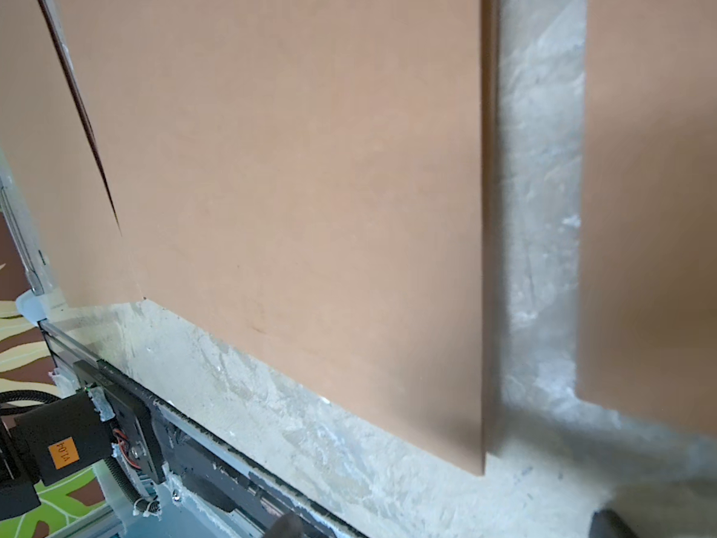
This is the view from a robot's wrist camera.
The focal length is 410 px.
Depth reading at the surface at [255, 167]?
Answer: Around 5.7 inches
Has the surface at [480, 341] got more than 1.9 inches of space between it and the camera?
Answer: Yes
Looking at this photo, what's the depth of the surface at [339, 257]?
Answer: Around 4.9 inches
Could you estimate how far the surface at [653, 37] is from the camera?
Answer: Around 2.2 inches
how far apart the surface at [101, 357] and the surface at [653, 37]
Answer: Around 19.9 inches
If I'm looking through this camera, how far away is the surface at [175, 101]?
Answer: Around 7.0 inches
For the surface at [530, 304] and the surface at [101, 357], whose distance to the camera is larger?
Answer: The surface at [101, 357]
